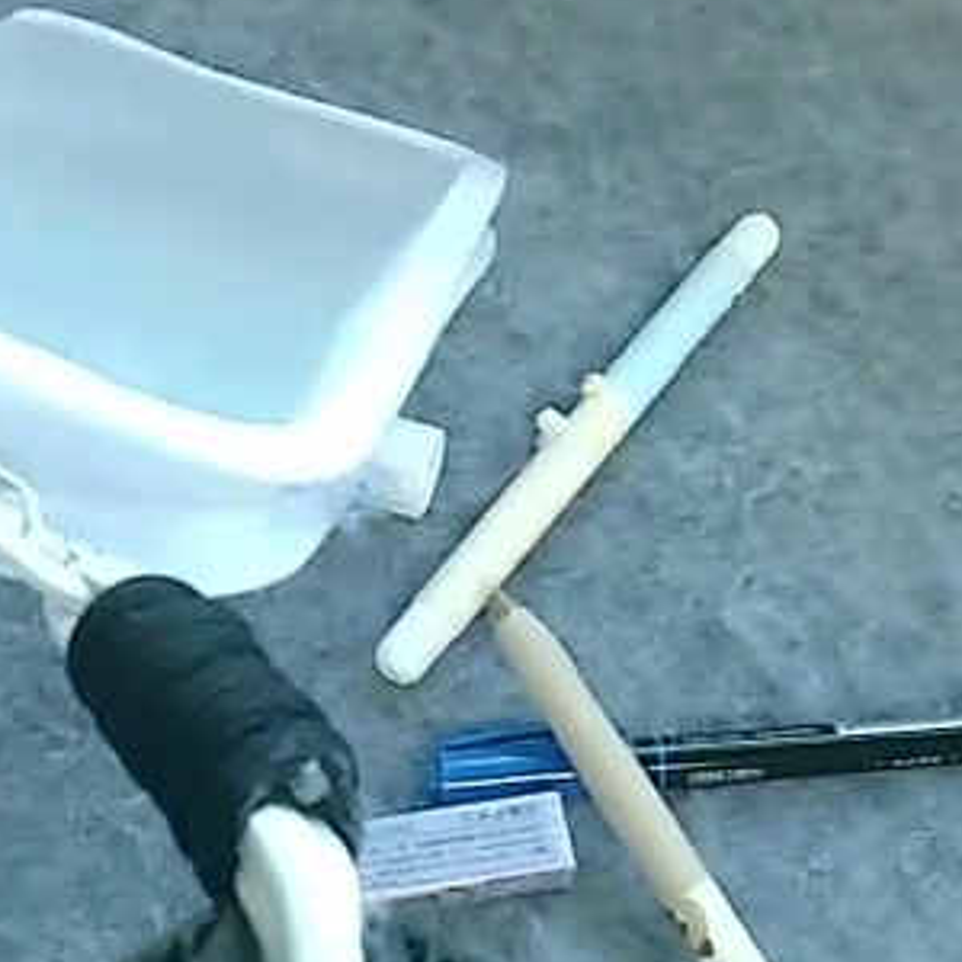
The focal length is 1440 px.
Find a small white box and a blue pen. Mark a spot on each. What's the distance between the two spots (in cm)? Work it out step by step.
Small white box: pixel (466, 851), depth ≈ 26.9 cm
Blue pen: pixel (771, 748), depth ≈ 28.7 cm
Difference across the image ≈ 6.4 cm
Depth difference = 28.7 − 26.9 = 1.8 cm
Total distance = √(difference across the image² + depth difference²) = √(6.4² + 1.8²) = 6.6 cm
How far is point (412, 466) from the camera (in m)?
0.30
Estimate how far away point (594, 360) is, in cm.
33.0
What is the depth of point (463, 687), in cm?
29.9
